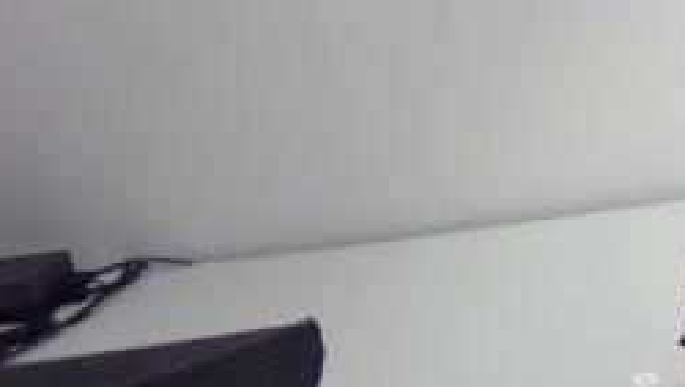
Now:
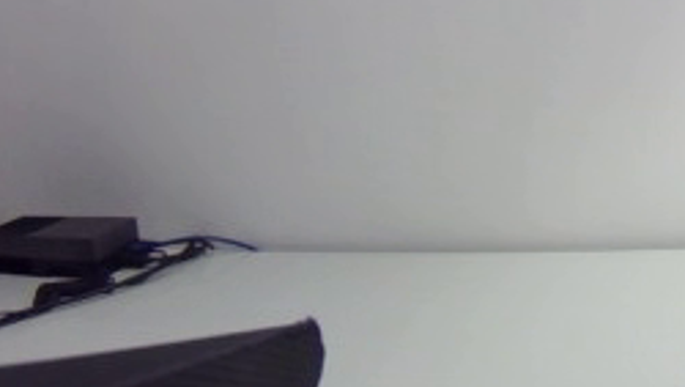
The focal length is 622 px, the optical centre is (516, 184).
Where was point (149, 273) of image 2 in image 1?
[90, 306]
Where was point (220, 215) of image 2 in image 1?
[149, 235]
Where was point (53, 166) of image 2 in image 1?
out of view
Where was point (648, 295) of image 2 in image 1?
[584, 268]
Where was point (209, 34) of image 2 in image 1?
[115, 52]
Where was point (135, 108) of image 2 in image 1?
[52, 137]
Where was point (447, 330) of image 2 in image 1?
[388, 332]
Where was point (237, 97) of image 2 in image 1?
[150, 113]
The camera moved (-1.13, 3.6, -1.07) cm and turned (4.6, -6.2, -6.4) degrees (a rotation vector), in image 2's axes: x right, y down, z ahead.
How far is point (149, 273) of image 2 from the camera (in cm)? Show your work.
Same point in image 1: (90, 306)
Lens distortion: too large to triangulate
Depth by eye ≈ 67.9 cm
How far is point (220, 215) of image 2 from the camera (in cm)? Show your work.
Same point in image 1: (149, 235)
Lens distortion: too large to triangulate
Depth by eye ≈ 80.5 cm
